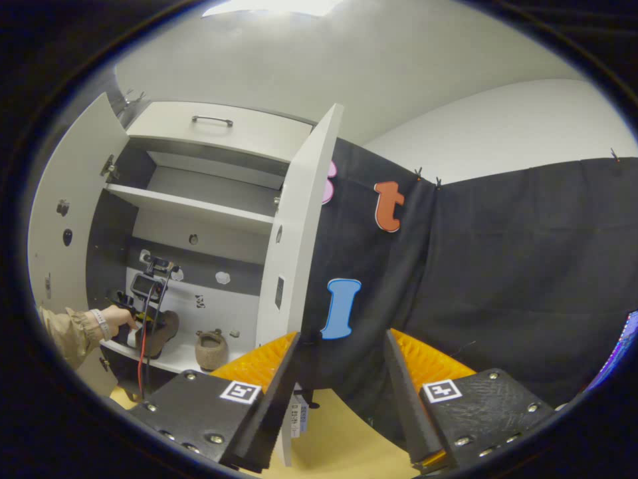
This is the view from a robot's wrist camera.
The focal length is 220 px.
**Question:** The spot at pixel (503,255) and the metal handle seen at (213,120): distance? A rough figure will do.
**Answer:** 116 centimeters

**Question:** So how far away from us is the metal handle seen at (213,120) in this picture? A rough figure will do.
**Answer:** 42 centimeters

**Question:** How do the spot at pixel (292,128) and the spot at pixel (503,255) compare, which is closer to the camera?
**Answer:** The spot at pixel (292,128)

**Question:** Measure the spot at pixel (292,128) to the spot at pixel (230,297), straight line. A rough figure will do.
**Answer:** 62 centimeters

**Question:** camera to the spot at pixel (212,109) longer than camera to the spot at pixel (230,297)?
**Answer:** No

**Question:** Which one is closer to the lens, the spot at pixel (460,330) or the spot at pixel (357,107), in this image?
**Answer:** The spot at pixel (460,330)

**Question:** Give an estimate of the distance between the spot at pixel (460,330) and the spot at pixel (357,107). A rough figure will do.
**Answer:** 268 centimeters

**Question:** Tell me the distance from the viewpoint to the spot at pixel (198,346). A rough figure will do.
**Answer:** 40 centimeters

